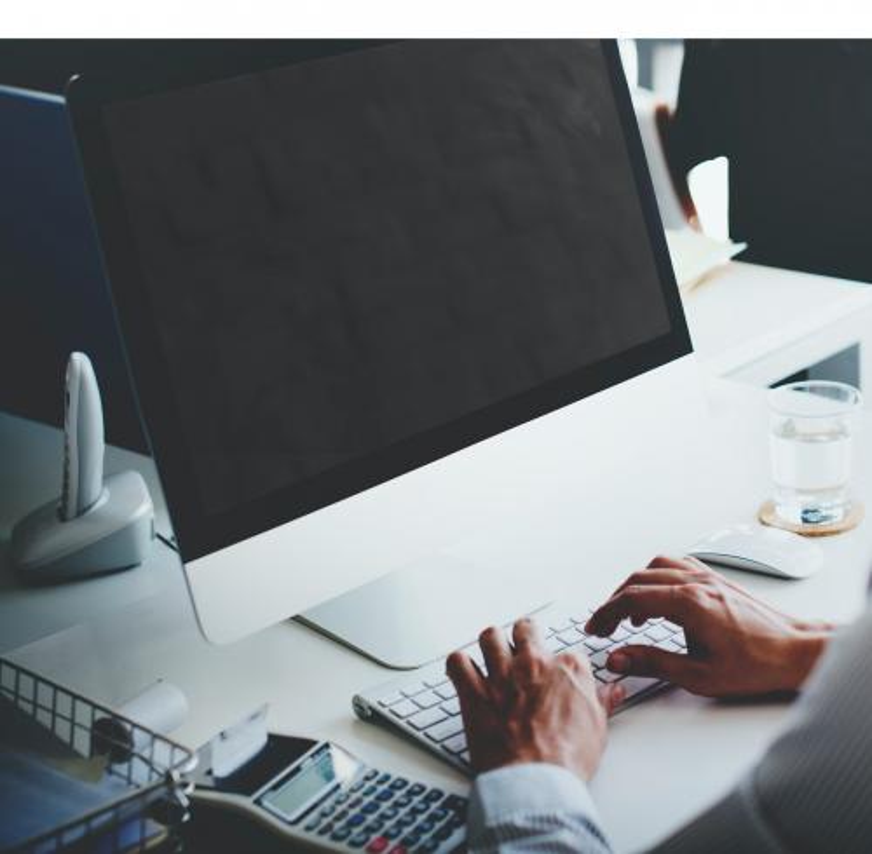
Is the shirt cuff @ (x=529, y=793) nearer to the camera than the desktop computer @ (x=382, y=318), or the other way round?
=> the shirt cuff
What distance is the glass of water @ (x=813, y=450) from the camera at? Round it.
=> 1.8 m
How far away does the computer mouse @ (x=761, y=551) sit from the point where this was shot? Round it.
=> 1.7 m
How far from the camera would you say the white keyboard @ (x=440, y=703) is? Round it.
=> 1.5 m
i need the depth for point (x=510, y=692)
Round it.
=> 1.4 m
